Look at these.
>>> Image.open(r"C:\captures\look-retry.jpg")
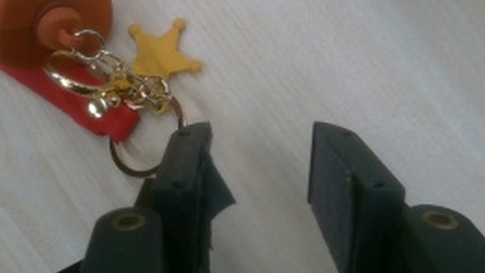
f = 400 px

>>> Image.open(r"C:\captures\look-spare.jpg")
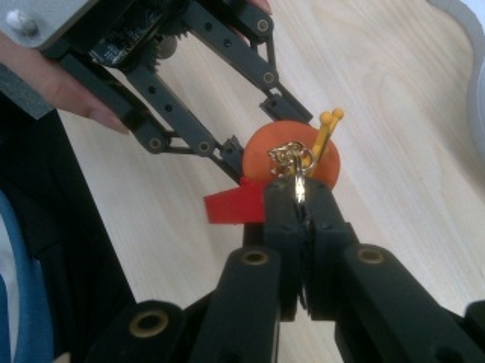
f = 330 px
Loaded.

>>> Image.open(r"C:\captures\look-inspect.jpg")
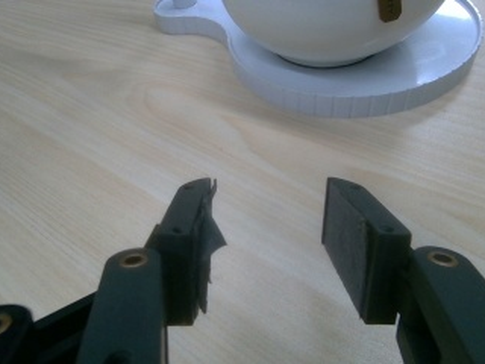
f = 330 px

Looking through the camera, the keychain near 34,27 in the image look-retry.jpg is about 10.7 centimeters away.
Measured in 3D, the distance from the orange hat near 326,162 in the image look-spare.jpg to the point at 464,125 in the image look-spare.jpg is 17.2 centimeters.
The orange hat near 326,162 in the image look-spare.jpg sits 13.6 centimeters from the camera.
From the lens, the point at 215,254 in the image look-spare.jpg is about 25.2 centimeters away.
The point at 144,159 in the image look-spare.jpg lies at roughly 27.6 centimeters from the camera.
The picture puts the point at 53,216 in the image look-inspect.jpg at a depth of 17.7 centimeters.
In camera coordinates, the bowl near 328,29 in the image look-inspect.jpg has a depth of 15.7 centimeters.
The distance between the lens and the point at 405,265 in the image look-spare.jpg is 22.7 centimeters.
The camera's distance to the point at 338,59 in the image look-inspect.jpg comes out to 18.2 centimeters.
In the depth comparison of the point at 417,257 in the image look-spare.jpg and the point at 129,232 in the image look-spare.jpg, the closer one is the point at 417,257 in the image look-spare.jpg.
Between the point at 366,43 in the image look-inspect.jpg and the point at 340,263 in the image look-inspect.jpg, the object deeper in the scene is the point at 366,43 in the image look-inspect.jpg.
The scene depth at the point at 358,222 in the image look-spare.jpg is 23.8 centimeters.
